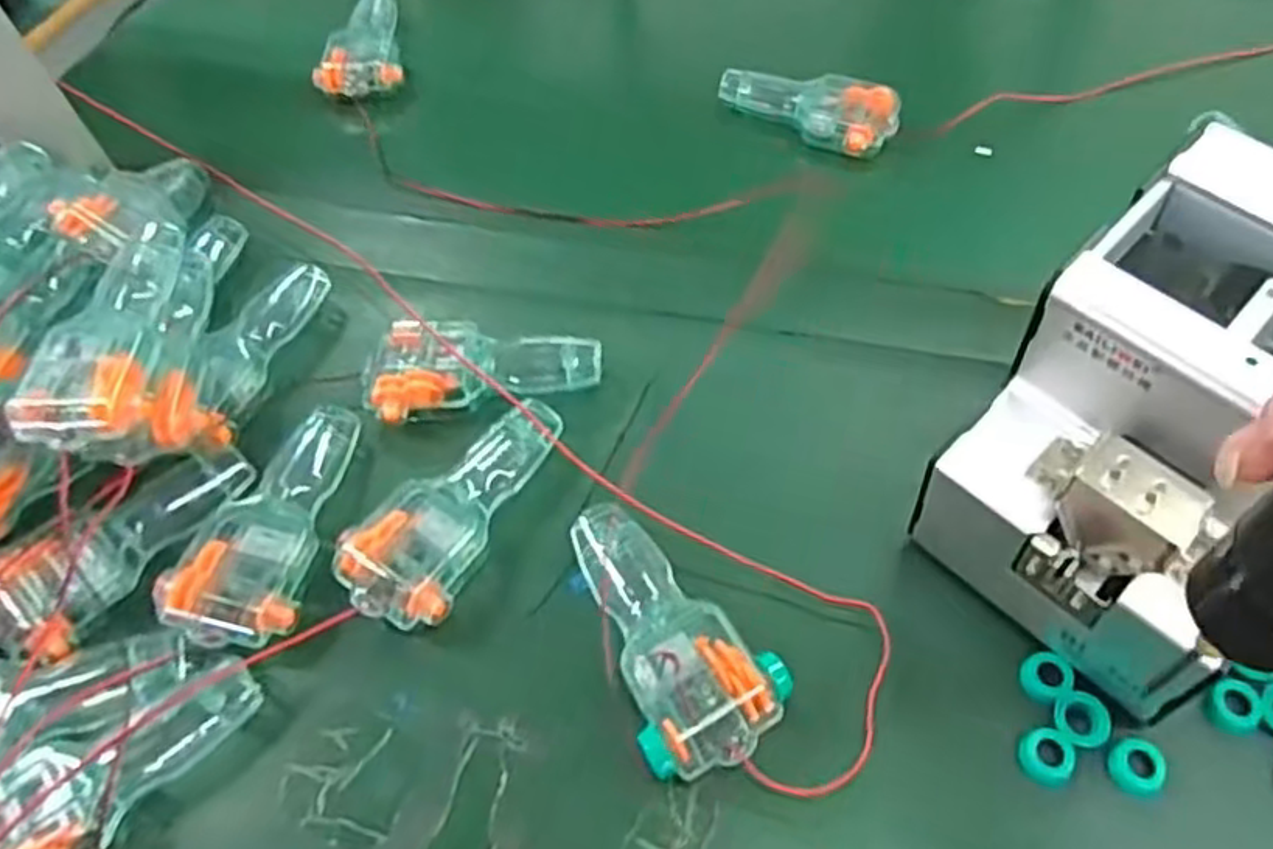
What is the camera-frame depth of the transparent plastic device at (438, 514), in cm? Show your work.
Edge pixels: (348, 596), (562, 427)
True span across the line of sight ≈ 13.1 cm
Apparent span = √((562 - 348)² + (596 - 427)²) = 273 px
Focal length ≈ 910 px
Distance from the camera = focal length · true span / apparent span = 910 · 13.1 / 273 = 43.7 cm
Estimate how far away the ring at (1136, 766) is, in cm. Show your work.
Edge pixels: (1106, 766), (1166, 766)
True span across the line of sight ≈ 2.5 cm
Apparent span = 1166 - 1106 = 60 px
Distance from the camera = focal length · true span / apparent span = 910 · 2.5 / 60 = 37.9 cm
